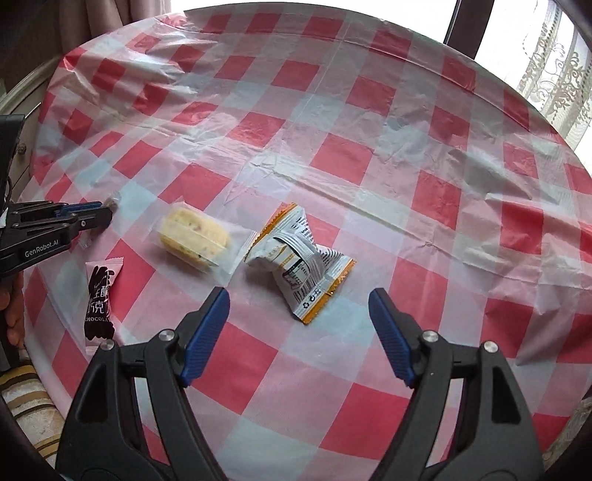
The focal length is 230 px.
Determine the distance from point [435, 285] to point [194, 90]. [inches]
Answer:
16.7
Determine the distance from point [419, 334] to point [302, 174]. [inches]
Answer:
7.1
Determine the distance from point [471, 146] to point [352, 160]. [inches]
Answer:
6.6
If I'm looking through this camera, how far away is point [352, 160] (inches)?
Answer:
9.1
